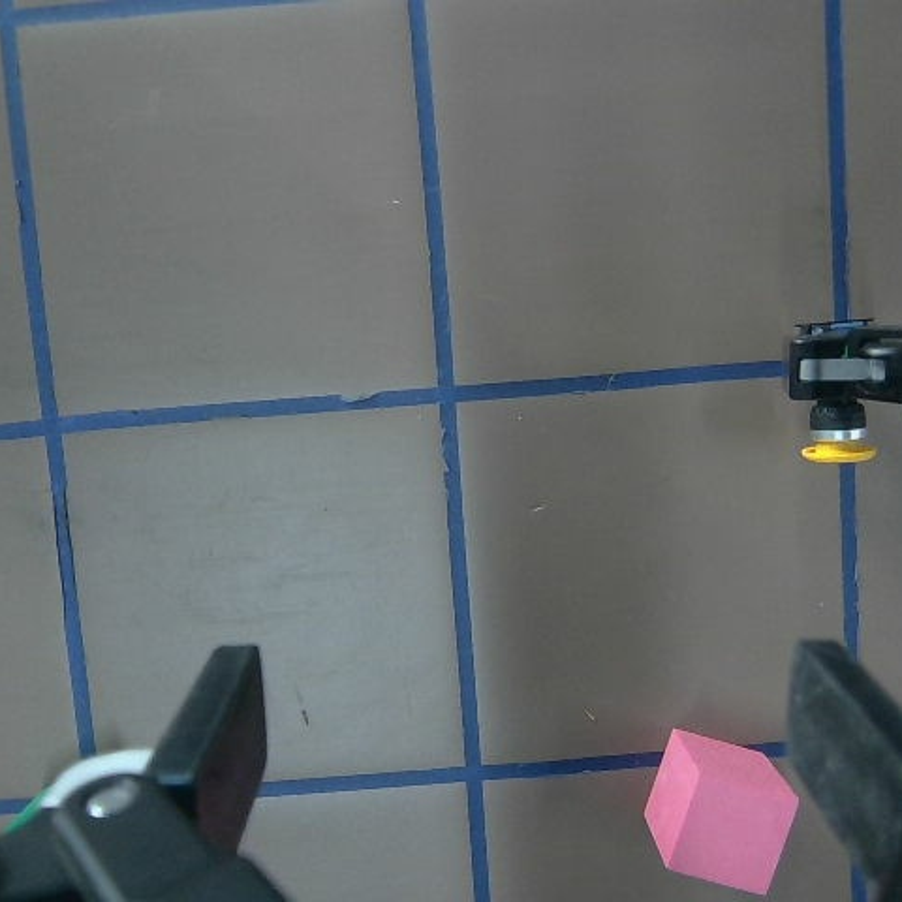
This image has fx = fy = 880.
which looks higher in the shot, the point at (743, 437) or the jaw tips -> The point at (743, 437)
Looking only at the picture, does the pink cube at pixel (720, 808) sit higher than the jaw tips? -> No
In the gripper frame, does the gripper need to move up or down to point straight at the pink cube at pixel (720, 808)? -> Down
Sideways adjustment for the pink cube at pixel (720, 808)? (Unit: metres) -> Right 0.124 metres
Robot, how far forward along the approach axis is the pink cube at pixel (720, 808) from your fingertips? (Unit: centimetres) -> 28.6 centimetres
